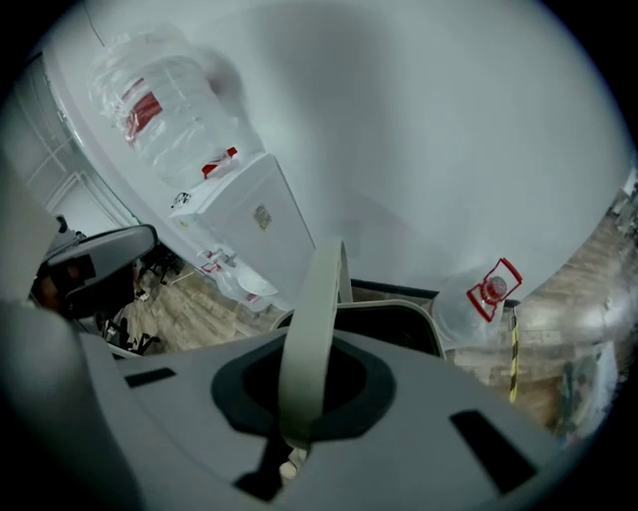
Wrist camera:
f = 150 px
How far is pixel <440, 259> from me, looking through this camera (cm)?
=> around 46.6 centimetres
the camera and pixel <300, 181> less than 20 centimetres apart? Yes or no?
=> no
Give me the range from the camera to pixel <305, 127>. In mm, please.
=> around 288 millimetres
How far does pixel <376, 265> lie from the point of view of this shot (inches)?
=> around 25.7 inches
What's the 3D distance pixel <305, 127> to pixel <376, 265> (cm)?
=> around 58.4 centimetres
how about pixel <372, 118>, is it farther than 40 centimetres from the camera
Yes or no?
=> no
